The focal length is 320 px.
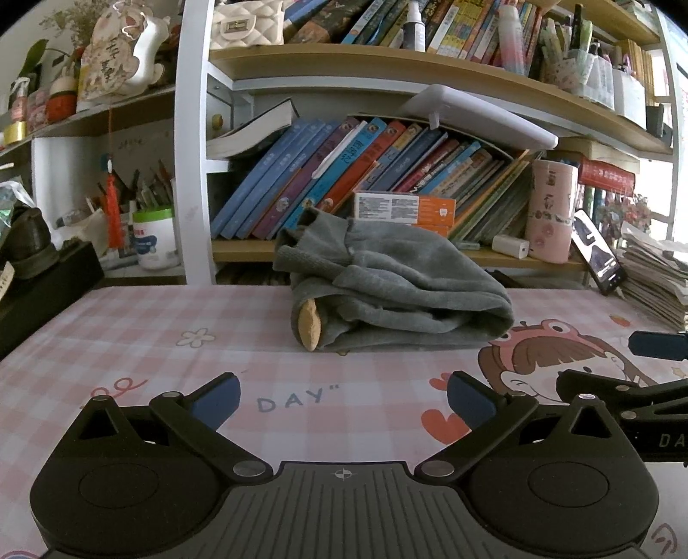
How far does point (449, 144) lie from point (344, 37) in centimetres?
24.2

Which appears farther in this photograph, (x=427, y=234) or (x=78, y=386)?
(x=427, y=234)

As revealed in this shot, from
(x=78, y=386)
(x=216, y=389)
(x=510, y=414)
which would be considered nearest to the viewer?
(x=510, y=414)

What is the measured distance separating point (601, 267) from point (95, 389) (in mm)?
709

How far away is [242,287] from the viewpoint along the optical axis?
1.332 ft

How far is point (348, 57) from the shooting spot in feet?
1.12

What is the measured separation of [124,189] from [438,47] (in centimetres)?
64.2

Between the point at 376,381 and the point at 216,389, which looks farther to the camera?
the point at 376,381

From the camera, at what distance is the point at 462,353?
27.3 cm

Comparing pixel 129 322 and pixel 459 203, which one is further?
pixel 459 203

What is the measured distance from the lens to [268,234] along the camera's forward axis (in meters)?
0.47

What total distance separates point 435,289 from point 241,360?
0.580 feet

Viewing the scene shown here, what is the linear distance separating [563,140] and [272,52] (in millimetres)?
583

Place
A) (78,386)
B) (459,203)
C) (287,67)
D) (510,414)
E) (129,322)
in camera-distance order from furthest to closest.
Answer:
(459,203) → (287,67) → (129,322) → (78,386) → (510,414)

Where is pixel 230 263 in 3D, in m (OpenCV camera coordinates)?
(-0.184, -0.053, 0.492)

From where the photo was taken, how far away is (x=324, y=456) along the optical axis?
0.17 metres

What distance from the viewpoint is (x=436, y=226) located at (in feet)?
1.41

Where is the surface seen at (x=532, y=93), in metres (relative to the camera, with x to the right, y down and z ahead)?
(0.291, -0.317, 0.361)

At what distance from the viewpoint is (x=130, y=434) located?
6.3 cm

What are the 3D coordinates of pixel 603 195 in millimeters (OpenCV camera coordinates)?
(587, -229, 523)

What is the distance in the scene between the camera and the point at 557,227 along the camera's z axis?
41.1cm

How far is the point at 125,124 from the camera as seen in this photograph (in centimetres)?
51.7

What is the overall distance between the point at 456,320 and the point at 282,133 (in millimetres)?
364
